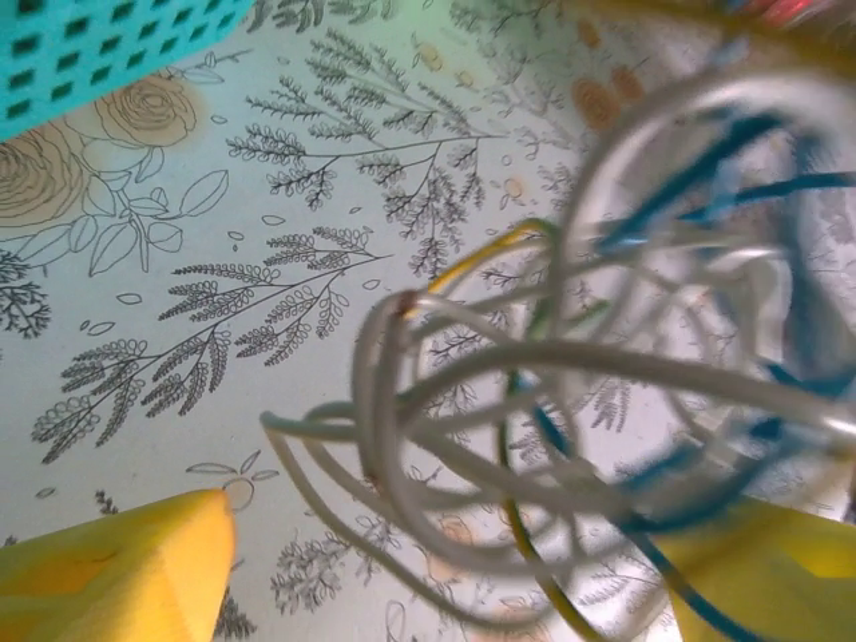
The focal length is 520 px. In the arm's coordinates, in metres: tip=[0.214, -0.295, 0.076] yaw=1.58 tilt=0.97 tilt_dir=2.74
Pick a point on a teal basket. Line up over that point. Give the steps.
Teal basket: at (70, 52)
Going straight down, the gripper lands at: (329, 525)
Gap right in the picture: about -0.078 m
Gap up in the picture: about 0.092 m
Picture right, in the arm's axes = (cos(yaw), sin(yaw)) = (cos(1.58), sin(1.58)) = (-0.009, 1.000)
Picture up, in the arm's axes = (-sin(yaw), cos(yaw)) = (-1.000, -0.009)
Move = gap right * picture right + gap up * picture up = -0.078 * (-0.009, 1.000) + 0.092 * (-1.000, -0.009) = (-0.091, -0.079) m
New position = tip + move = (0.214, -0.295) + (-0.091, -0.079) = (0.123, -0.374) m
Length of the move = sqrt((-0.091)^2 + (-0.079)^2) = 0.121 m
Lined up before moving (within 0.02 m)? 0.121 >= 0.02, so no
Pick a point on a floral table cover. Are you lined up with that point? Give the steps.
Floral table cover: at (206, 226)
Going straight down, the gripper lands at: (329, 525)
Gap right in the picture: about -0.044 m
Gap up in the picture: about 0.081 m
Picture right, in the arm's axes = (cos(yaw), sin(yaw)) = (cos(1.58), sin(1.58)) = (-0.009, 1.000)
Picture up, in the arm's axes = (-sin(yaw), cos(yaw)) = (-1.000, -0.009)
Move = gap right * picture right + gap up * picture up = -0.044 * (-0.009, 1.000) + 0.081 * (-1.000, -0.009) = (-0.081, -0.045) m
New position = tip + move = (0.214, -0.295) + (-0.081, -0.045) = (0.133, -0.340) m
Length of the move = sqrt((-0.081)^2 + (-0.045)^2) = 0.093 m
Lined up (within 0.02 m)? 0.093 >= 0.02, so no
